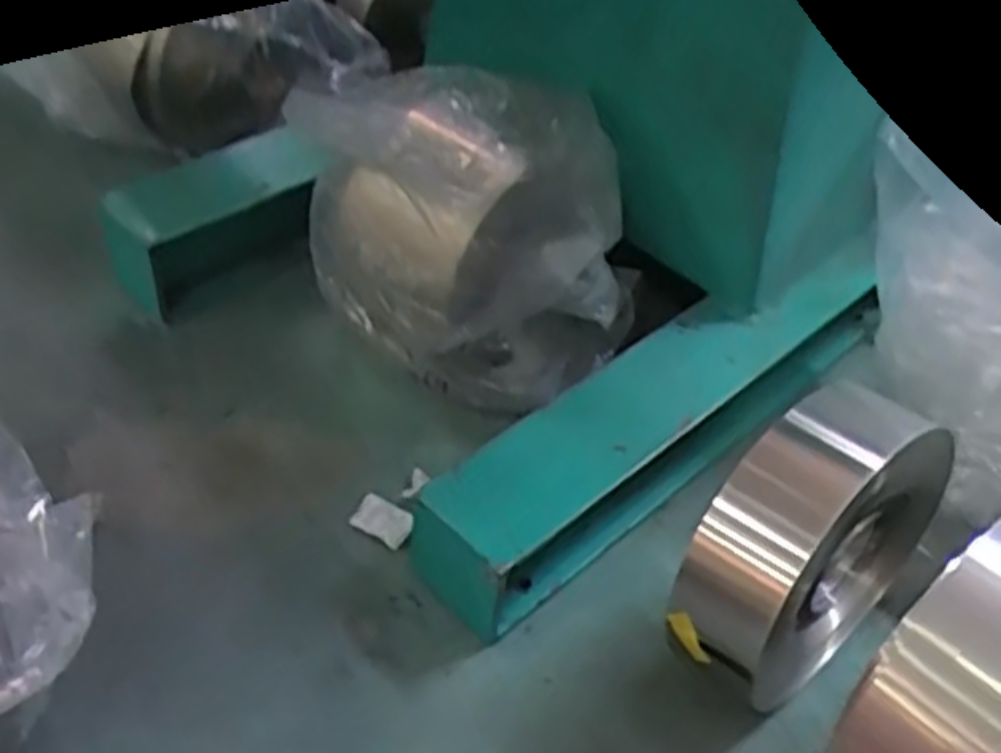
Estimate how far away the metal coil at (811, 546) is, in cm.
73.8
